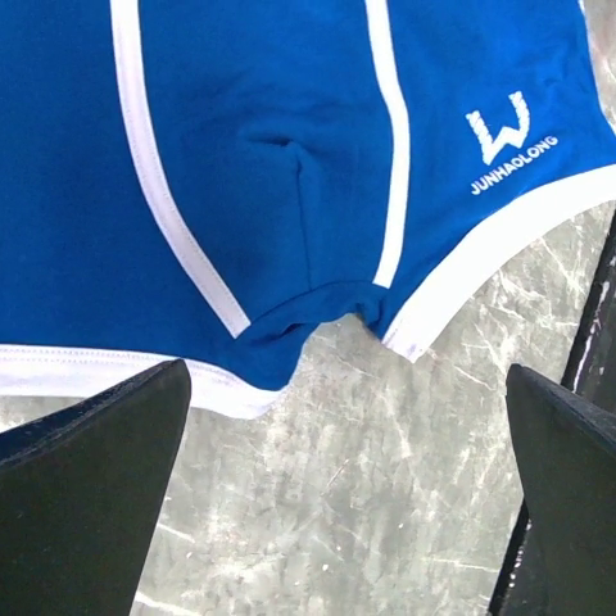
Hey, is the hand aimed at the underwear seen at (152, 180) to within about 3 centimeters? no
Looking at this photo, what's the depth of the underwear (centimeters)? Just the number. 21
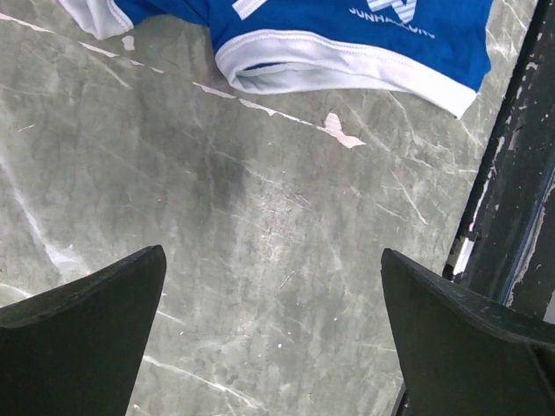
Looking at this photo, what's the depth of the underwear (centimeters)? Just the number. 21
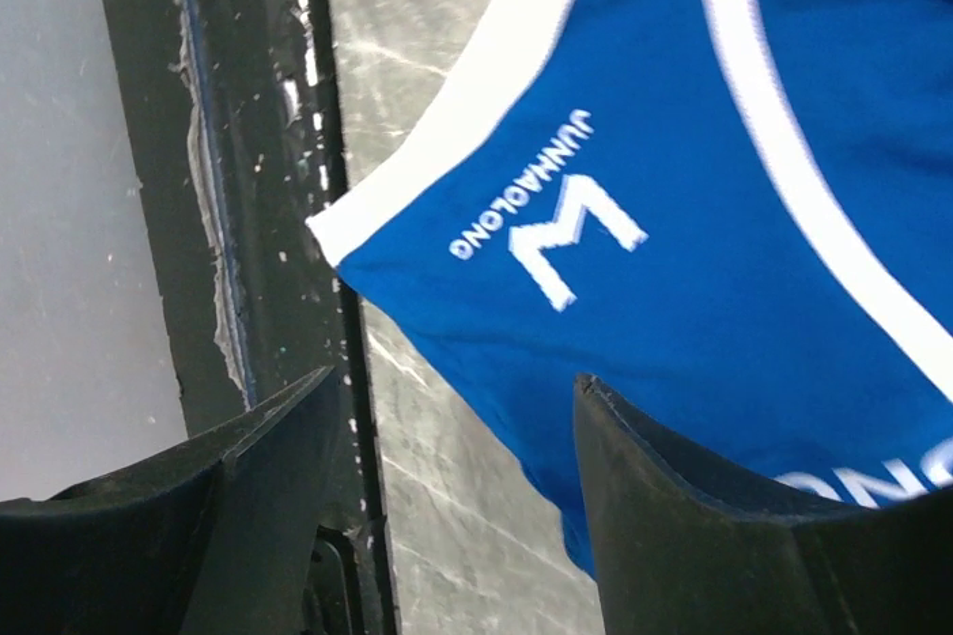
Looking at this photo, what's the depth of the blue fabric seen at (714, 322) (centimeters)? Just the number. 17
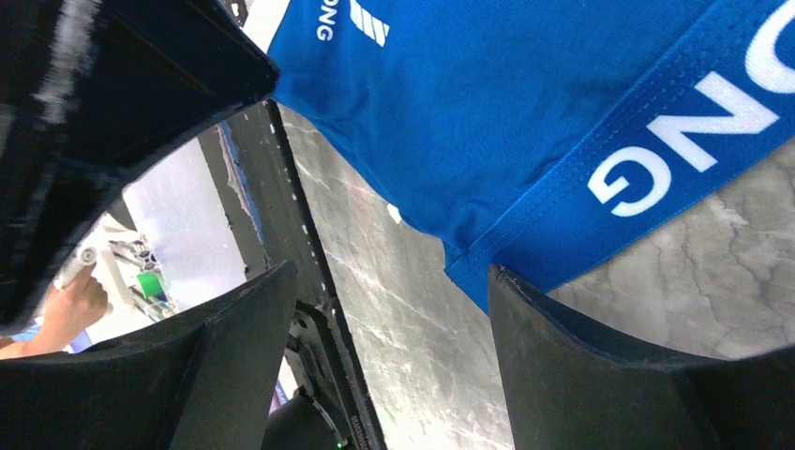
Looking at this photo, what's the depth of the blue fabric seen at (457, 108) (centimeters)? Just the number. 13
